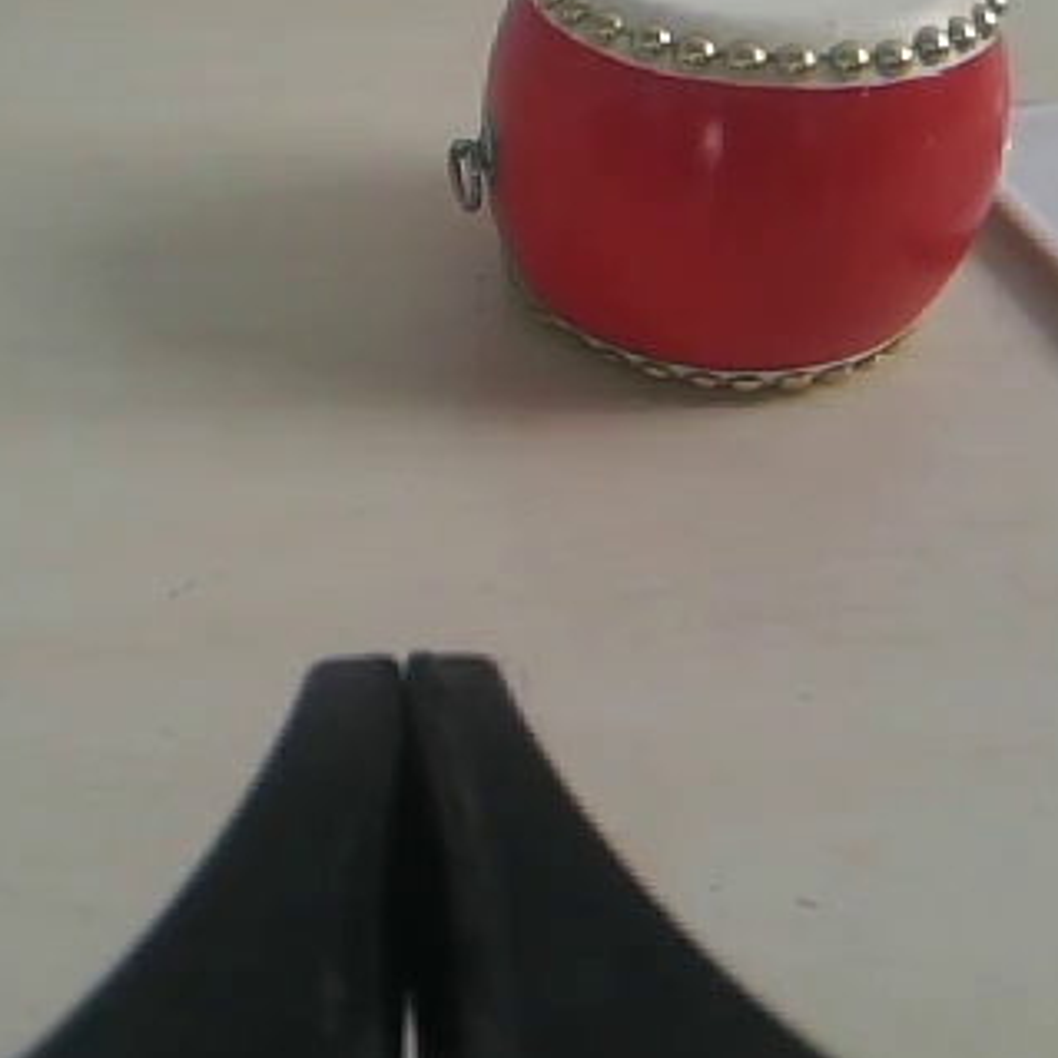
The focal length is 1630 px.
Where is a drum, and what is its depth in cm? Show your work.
Position in the image: (734, 157)
Edges: (494, 34), (982, 215)
Size in the image = sqrt((982 - 494)**2 + (215 - 34)**2) = 520 px
Real size ~ 13.4 cm
Depth = focal length * real size / size in the image = 1630 * 13.4 / 520 = 42.0 cm
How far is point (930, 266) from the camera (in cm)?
41.9
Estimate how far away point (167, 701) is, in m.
0.347
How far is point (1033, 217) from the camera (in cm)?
50.0
